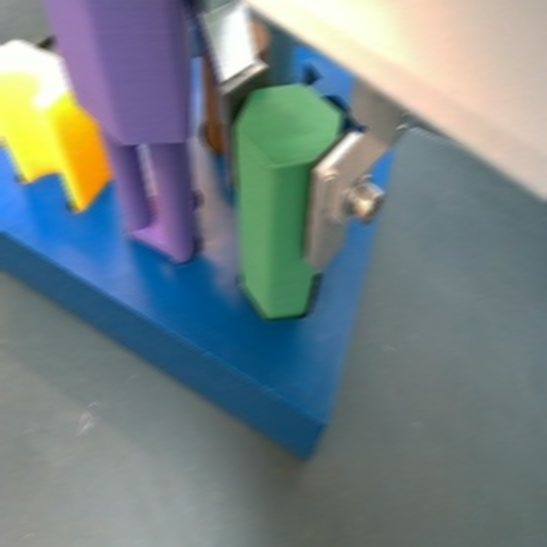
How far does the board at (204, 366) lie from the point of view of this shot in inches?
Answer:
6.5
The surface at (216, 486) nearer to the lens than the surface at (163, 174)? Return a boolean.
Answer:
false
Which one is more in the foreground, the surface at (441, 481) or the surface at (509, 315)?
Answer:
surface at (441, 481)
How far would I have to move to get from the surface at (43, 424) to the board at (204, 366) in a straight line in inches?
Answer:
3.9
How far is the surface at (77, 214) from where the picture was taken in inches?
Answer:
7.4
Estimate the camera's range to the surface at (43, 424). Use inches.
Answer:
7.2
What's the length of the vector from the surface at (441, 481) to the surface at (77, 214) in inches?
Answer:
9.2
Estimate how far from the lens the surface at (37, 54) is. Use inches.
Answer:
6.5
